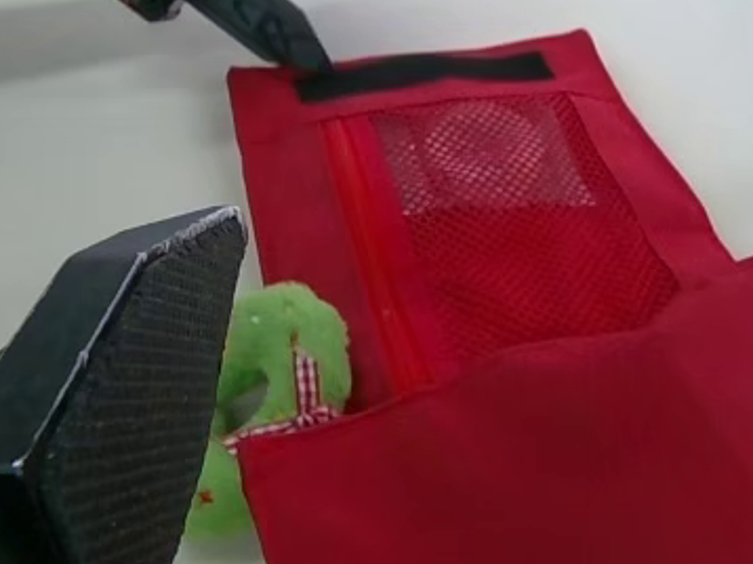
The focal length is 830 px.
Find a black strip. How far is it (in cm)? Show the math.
Position in the image: (400, 72)
Endpoints: (295, 85), (546, 60)
Apparent size = sqrt((546 - 295)^2 + (85 - 60)^2) = 252 px
Physical size: about 12.6 cm
Depth = focal length * physical size / apparent size = 830 * 12.6 / 252 = 41.5 cm
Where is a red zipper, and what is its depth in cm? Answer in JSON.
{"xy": [404, 358], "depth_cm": 26.8}
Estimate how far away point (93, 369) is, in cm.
6.3
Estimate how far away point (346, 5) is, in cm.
43.1
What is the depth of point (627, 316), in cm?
29.2
